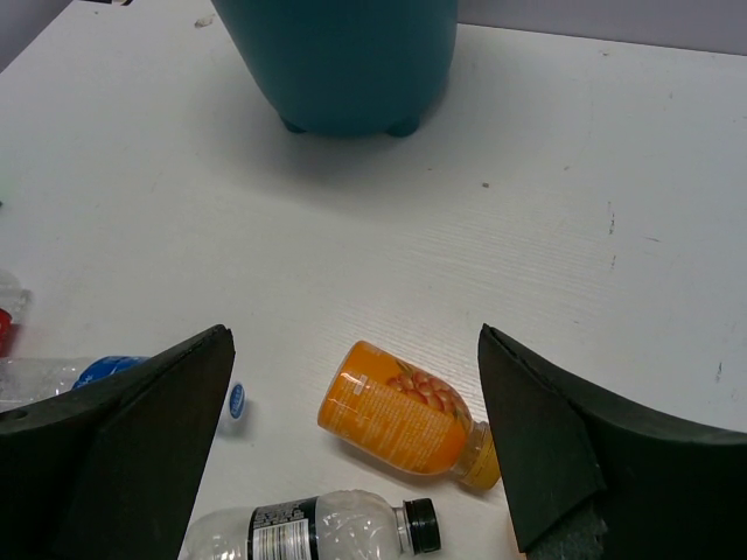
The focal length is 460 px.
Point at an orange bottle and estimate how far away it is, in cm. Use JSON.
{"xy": [388, 407], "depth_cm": 27.2}
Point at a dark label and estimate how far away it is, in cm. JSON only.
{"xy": [281, 527], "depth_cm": 26.6}
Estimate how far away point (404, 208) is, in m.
0.418
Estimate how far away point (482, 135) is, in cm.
44.1
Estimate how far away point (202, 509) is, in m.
0.329
